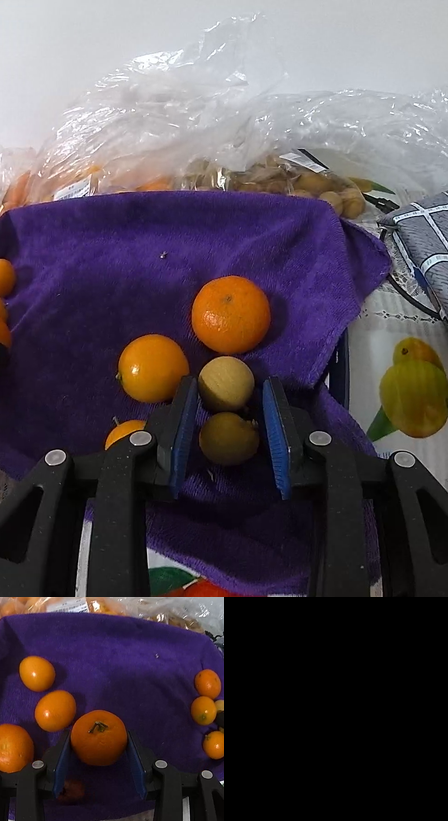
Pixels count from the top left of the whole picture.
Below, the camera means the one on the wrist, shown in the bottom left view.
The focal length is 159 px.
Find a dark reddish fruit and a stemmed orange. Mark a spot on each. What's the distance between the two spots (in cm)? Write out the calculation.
Dark reddish fruit: pixel (72, 791), depth: about 9.4 cm
Stemmed orange: pixel (98, 738), depth: about 9.8 cm
Offset across the image: about 4.4 cm
Depth offset = 9.8 - 9.4 = 0.4 cm
Distance = sqrt(offset across the image^2 + depth offset^2) = sqrt(4.4^2 + 0.4^2) = 4.4 cm
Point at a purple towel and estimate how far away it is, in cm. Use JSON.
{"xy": [114, 659], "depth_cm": 19.0}
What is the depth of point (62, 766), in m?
0.080
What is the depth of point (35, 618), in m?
0.166
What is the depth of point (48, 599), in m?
0.178
